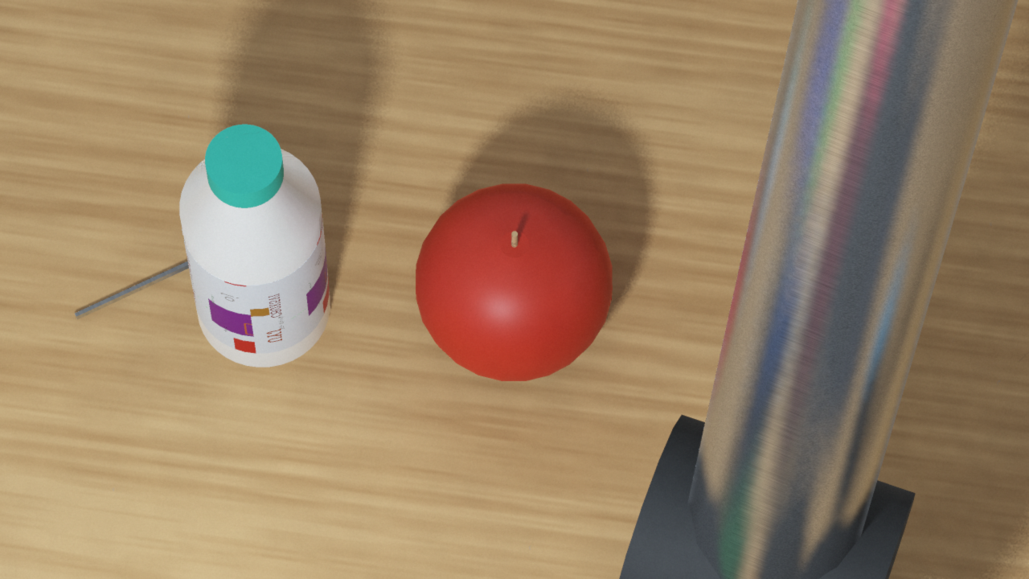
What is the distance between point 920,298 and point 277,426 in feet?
1.32

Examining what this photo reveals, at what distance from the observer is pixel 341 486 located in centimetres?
155.0

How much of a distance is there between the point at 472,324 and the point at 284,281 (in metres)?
0.08

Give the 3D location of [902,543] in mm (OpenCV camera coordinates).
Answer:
(160, 104, 1541)

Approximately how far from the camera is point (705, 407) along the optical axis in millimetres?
1565

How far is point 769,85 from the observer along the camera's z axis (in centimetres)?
162.6

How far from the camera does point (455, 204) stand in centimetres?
154.0

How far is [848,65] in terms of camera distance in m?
1.13

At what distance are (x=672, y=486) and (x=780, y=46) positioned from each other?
319mm

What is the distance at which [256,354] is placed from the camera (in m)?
1.56

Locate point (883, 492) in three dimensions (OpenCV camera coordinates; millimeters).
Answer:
(137, 75, 1391)

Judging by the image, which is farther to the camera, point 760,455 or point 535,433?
point 535,433

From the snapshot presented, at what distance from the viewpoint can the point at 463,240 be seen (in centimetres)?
151.8

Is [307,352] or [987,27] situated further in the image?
[307,352]

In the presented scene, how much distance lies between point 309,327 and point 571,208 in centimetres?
12.1

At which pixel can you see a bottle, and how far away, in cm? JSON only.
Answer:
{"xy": [256, 249], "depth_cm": 147.5}

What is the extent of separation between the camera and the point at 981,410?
5.136ft

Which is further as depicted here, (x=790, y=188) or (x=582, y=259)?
(x=582, y=259)
